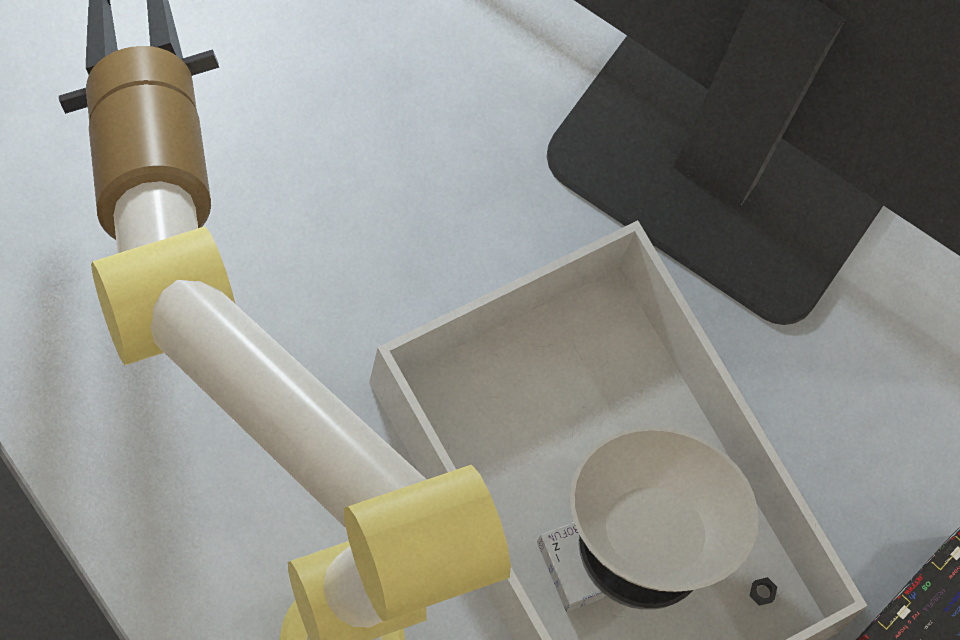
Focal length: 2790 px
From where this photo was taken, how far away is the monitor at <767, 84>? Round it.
179 centimetres.
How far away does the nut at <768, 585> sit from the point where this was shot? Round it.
188 centimetres.
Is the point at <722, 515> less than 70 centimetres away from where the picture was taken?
No.
